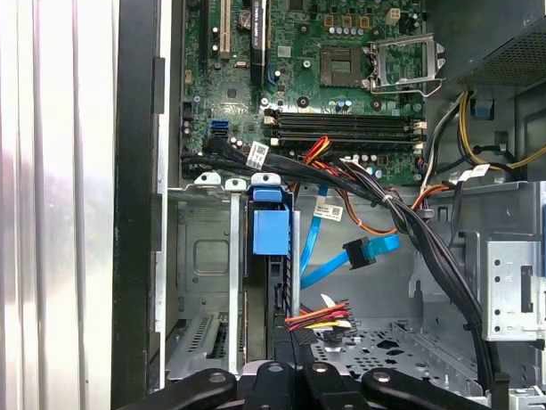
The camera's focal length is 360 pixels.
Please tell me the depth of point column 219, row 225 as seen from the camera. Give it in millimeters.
The camera is 358 millimeters from point column 219, row 225.
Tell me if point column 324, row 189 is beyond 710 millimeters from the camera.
no
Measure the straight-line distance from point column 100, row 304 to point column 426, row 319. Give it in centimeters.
Roughly 32.9 centimeters in a straight line.
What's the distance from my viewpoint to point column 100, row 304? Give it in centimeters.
The camera is 35.3 centimeters from point column 100, row 304.
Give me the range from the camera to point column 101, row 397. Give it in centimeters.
Roughly 35.1 centimeters.
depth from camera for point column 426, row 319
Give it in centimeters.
Close to 35.3 centimeters.
